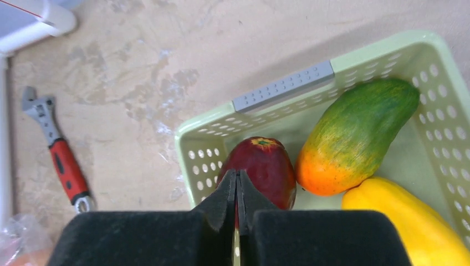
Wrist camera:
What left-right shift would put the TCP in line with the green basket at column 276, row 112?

Right by 38 millimeters

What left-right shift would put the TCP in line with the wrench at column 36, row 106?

Left by 341 millimeters

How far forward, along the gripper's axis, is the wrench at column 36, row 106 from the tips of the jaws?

231 millimeters

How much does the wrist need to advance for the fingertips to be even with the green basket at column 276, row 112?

93 millimeters

